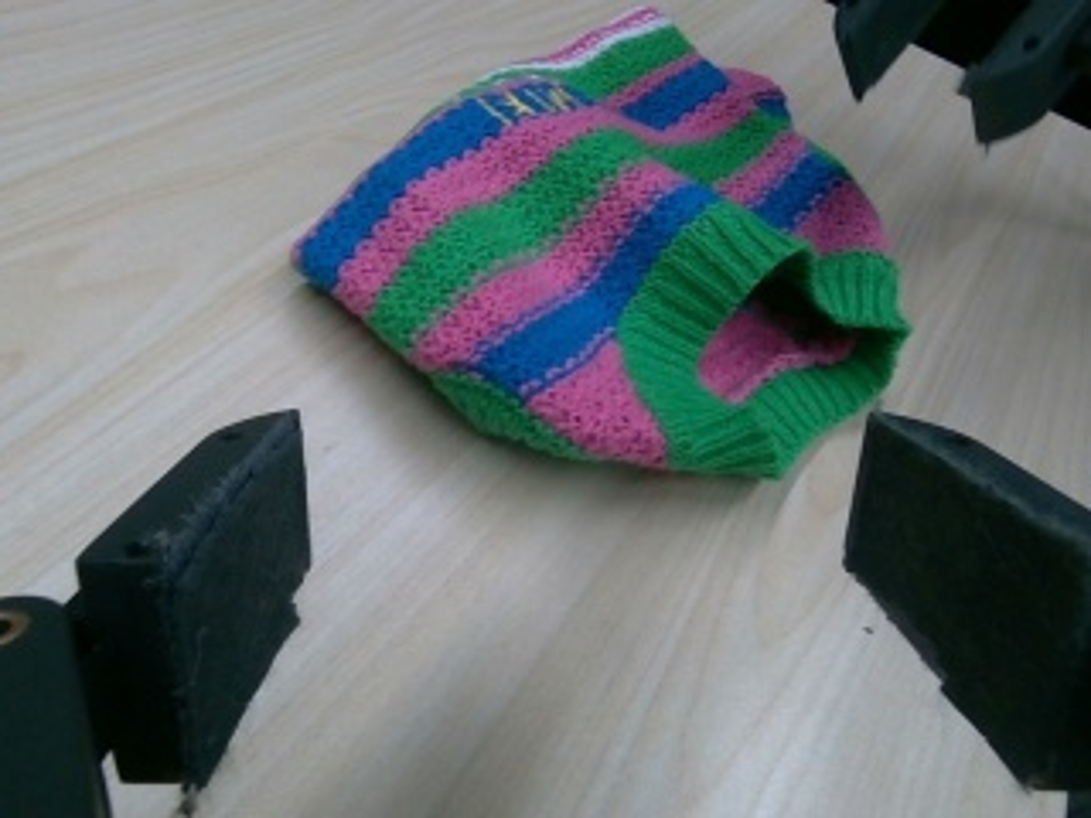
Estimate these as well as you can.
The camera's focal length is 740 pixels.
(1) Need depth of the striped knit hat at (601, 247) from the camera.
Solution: 18.3 centimetres
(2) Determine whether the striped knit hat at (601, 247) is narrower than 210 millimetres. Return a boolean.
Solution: true
